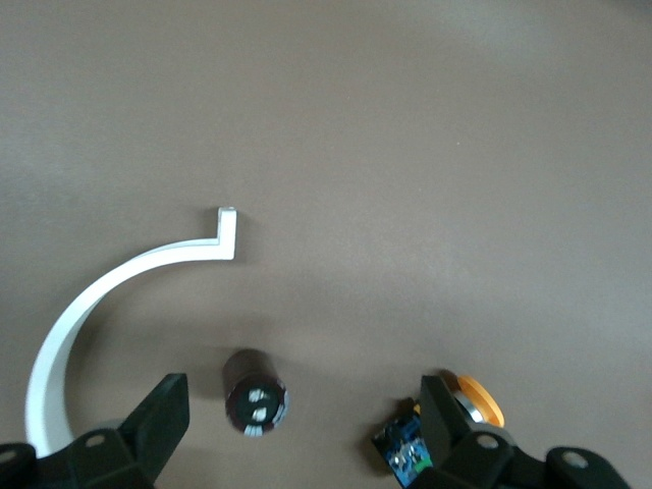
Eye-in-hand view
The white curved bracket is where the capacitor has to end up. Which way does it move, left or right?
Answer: left
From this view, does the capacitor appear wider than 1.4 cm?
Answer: yes
